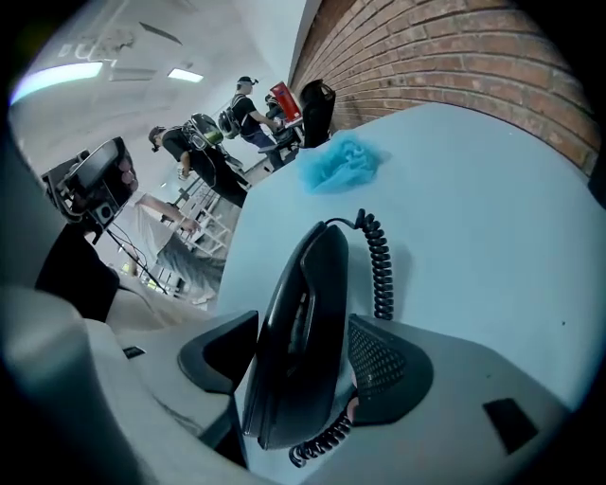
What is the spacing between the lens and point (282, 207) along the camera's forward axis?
0.966 ft

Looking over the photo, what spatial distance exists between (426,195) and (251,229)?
32.0 cm

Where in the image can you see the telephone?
(306, 312)

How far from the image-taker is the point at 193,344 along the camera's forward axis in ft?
0.140

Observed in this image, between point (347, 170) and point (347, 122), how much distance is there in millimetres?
1588

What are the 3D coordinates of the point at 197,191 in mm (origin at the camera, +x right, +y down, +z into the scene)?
(-2603, -1293, 2959)

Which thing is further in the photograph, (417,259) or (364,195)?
(364,195)

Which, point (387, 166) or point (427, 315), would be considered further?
point (387, 166)

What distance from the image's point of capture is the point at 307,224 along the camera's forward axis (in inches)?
8.89

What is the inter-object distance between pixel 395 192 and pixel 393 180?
3.0cm

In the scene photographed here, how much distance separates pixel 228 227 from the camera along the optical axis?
7.402 feet

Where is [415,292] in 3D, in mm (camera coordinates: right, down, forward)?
(98, 42, 104)

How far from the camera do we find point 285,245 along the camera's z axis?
0.732ft

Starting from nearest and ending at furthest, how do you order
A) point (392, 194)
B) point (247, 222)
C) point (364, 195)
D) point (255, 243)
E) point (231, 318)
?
point (231, 318) < point (392, 194) < point (364, 195) < point (255, 243) < point (247, 222)

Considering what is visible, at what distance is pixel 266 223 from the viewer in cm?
29.3

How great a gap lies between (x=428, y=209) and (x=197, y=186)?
436.2 centimetres

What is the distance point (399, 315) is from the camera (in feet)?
0.331

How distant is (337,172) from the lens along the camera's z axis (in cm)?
21.9
